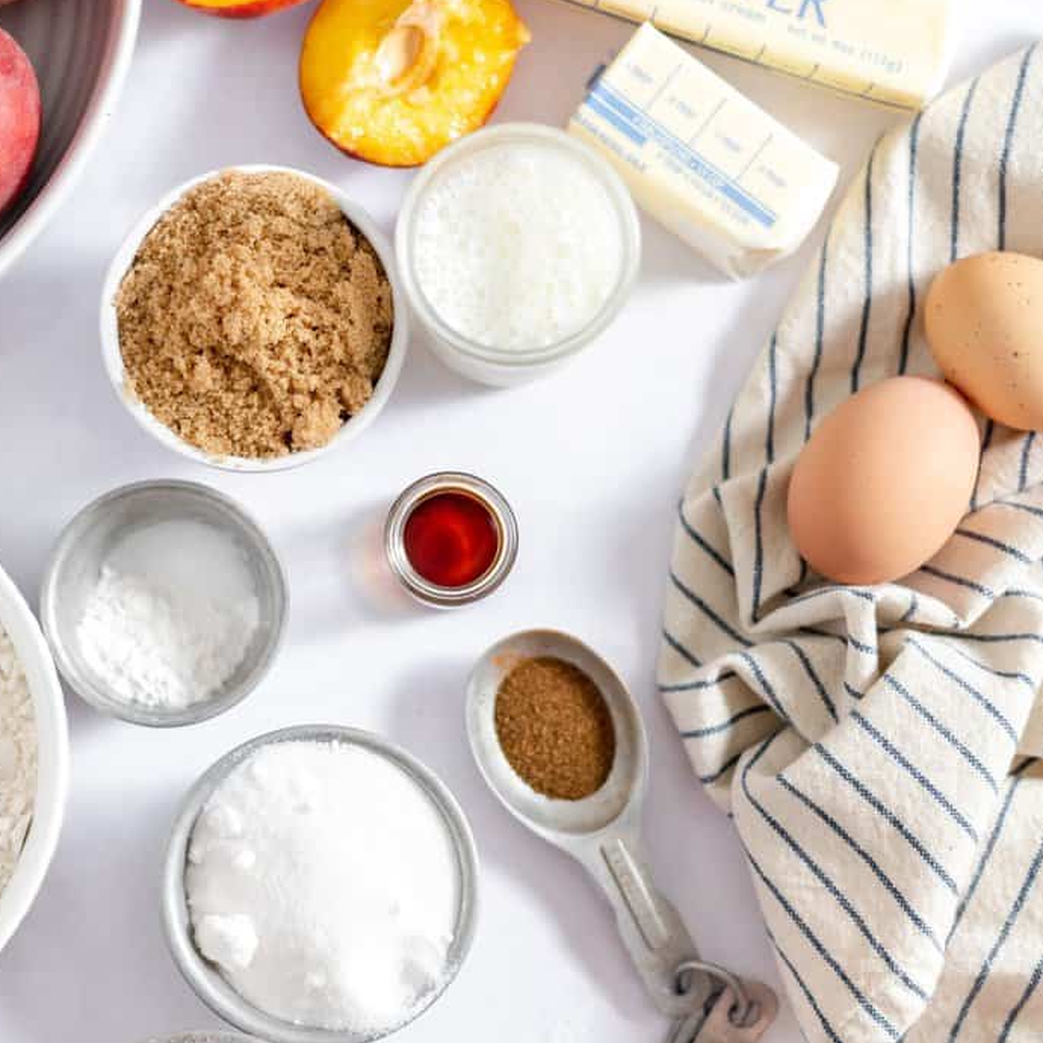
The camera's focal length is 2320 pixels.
Measure the width of the metal bowl of sugar located at column 219, row 981 from the image. A rough figure will do.
3 inches.
please estimate depth for the metal measuring spoon
A rough figure will do.
25 inches.
How long would the stick of butter in wrapper located at column 703, row 154 be if I held it up to a ruler? A rough figure will do.
3 inches.
Let's figure out how wide the white ceramic bowl located at column 230, row 460 is. A rough figure will do.
3 inches.
Test: the glass jar of granulated sugar located at column 516, row 251 width greater than 5 inches? True or false?
False.
